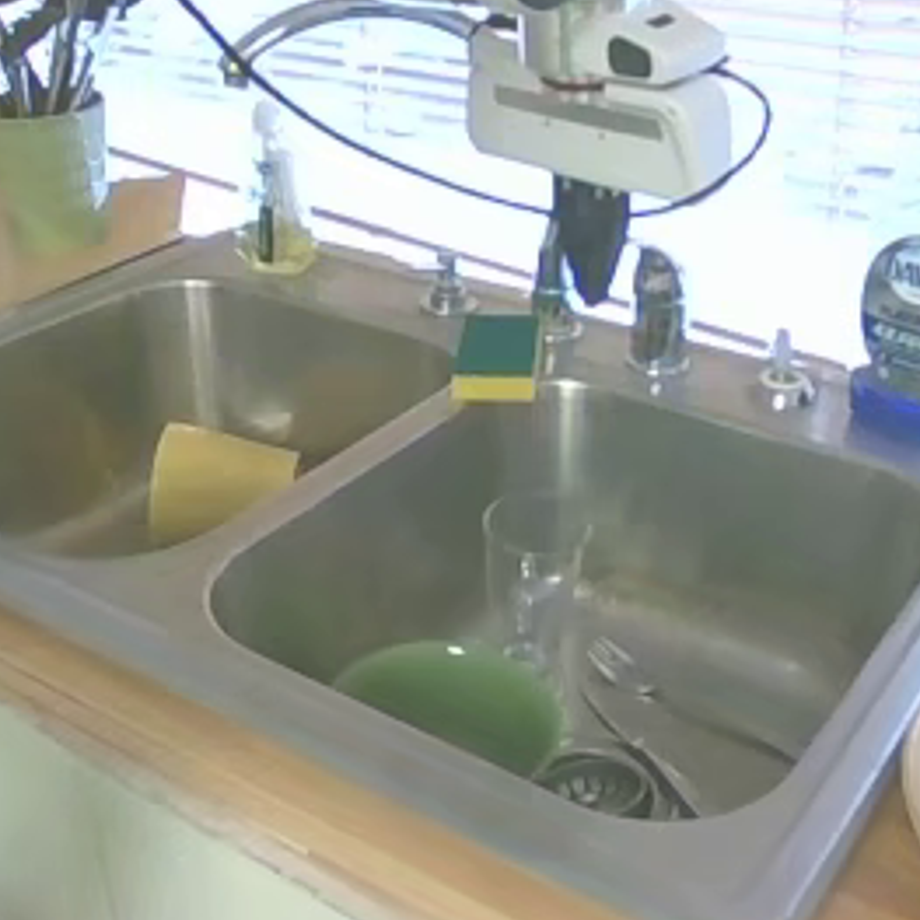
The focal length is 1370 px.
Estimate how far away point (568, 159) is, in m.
0.891
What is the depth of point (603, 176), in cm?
87.5
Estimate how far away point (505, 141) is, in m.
0.926
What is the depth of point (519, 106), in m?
0.907
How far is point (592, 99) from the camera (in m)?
0.857
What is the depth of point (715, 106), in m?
0.822
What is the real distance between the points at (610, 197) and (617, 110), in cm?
6.3
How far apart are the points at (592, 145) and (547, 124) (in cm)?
3.9
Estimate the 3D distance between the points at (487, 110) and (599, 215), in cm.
10.8
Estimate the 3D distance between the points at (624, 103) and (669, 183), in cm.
5.6
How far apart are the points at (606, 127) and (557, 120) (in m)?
0.041
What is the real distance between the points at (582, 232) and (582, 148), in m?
0.064
